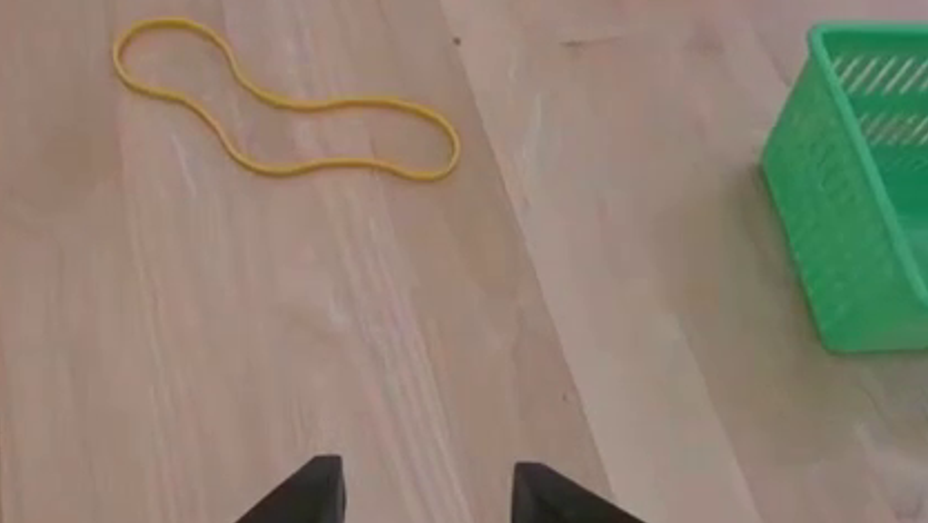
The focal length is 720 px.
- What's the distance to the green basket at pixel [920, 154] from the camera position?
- Maybe 11.6 in.
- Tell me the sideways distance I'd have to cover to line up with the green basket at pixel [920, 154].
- Something like 8.6 in to the right.
